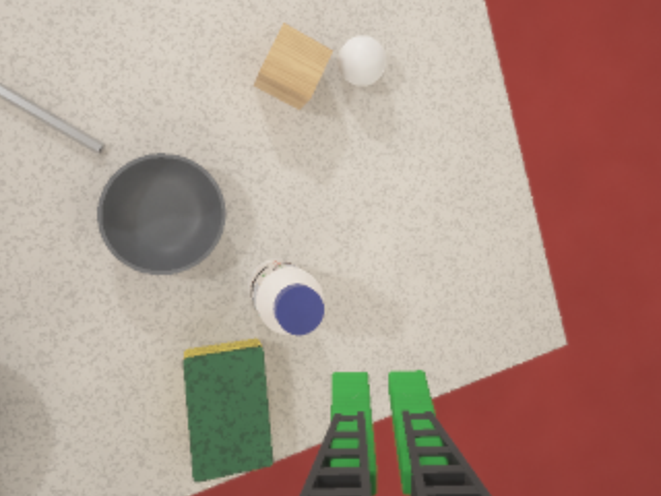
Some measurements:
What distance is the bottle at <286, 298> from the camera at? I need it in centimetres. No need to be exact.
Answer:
approximately 31 cm
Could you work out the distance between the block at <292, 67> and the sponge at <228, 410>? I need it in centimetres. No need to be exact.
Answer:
approximately 26 cm
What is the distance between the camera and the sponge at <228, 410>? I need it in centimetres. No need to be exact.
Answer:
approximately 38 cm
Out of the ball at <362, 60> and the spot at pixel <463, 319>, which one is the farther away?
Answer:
the spot at pixel <463, 319>
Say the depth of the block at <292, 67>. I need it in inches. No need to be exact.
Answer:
approximately 14 in
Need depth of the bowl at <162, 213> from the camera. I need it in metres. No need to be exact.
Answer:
approximately 0.39 m
